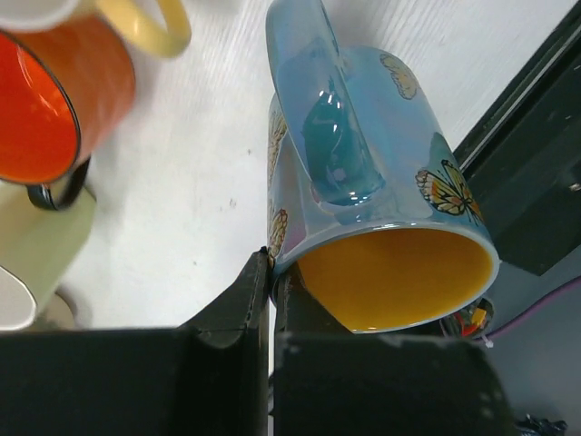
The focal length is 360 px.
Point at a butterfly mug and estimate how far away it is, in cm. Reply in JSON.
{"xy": [374, 211], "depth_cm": 10.3}
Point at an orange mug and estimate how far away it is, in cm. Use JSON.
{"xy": [67, 76], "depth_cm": 17.8}
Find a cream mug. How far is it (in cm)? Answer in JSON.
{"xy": [41, 241], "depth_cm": 24.0}
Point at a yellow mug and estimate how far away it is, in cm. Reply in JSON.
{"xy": [21, 15], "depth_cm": 14.2}
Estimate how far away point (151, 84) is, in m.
0.25
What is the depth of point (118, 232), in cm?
33.8
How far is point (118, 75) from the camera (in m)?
0.23
